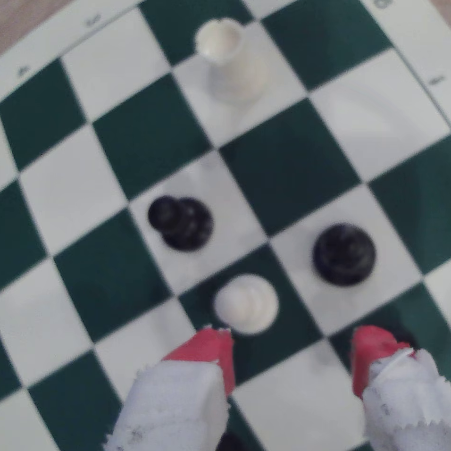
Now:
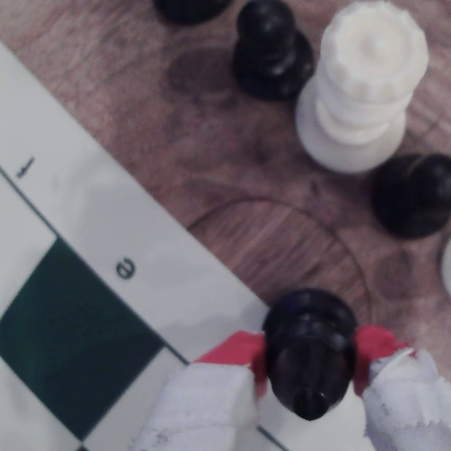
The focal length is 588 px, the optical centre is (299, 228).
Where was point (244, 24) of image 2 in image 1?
out of view
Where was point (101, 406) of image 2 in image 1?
out of view
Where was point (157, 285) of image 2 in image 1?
out of view
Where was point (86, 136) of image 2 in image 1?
out of view
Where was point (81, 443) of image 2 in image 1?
[424, 280]
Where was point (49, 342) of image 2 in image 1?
[426, 199]
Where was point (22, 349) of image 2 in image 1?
[400, 199]
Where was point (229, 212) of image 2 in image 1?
out of view
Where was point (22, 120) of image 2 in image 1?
[438, 50]
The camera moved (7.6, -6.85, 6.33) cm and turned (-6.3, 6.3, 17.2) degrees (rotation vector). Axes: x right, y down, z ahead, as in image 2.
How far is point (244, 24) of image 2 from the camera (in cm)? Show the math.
In image 1: out of view, so can't triangulate
Depth ~ 10.6 cm
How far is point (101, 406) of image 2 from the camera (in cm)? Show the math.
In image 1: out of view, so can't triangulate
Depth ~ 13.0 cm
